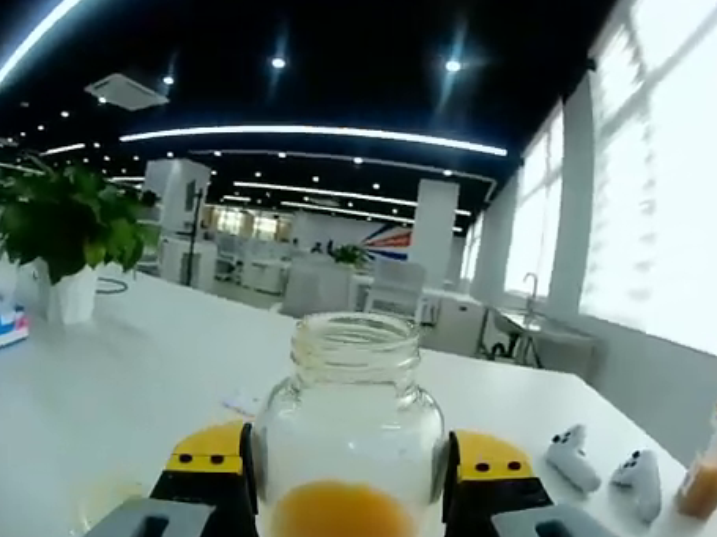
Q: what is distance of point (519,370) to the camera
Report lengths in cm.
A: 78.2 cm
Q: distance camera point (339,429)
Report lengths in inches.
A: 3.2 in
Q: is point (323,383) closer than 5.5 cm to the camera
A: No
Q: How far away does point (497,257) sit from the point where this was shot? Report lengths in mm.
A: 4328 mm
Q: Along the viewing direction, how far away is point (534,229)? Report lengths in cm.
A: 289.9 cm
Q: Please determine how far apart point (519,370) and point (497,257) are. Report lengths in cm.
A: 386.7 cm
